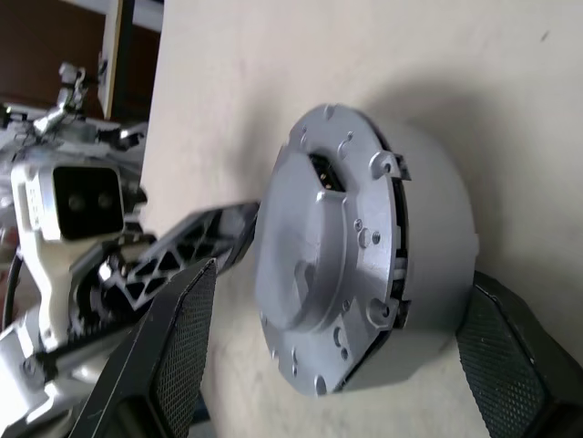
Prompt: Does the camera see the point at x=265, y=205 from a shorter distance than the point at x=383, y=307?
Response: no

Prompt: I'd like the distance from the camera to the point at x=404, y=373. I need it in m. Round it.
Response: approx. 0.09 metres

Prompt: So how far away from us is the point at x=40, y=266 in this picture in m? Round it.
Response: approx. 0.16 metres

